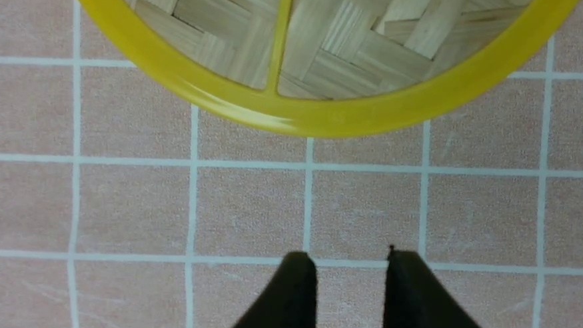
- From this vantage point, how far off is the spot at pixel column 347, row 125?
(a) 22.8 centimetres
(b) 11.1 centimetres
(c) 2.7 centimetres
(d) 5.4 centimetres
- a
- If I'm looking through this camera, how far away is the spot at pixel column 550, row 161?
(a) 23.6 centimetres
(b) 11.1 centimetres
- a
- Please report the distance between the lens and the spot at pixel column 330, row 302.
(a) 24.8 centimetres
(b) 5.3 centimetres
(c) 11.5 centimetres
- a
